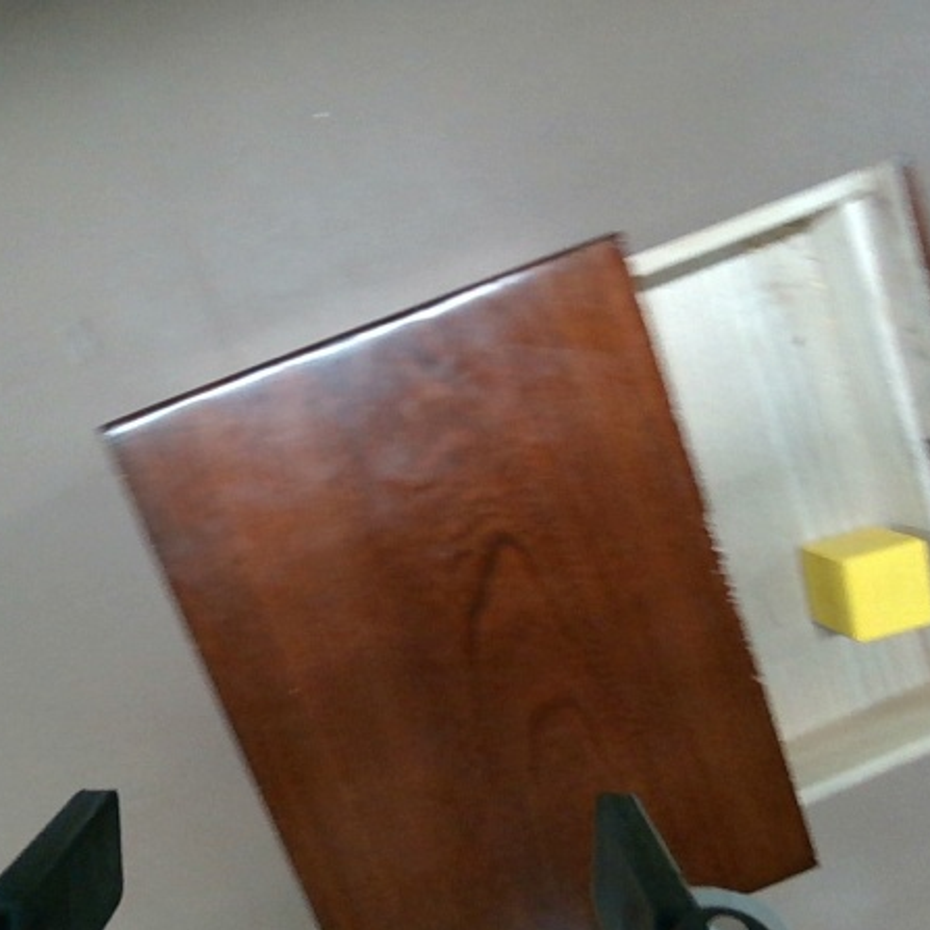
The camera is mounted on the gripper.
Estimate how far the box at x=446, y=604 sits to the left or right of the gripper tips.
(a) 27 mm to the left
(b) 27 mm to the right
b
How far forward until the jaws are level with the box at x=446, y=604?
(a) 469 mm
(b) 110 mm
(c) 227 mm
c
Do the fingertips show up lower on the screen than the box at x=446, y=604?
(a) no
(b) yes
b
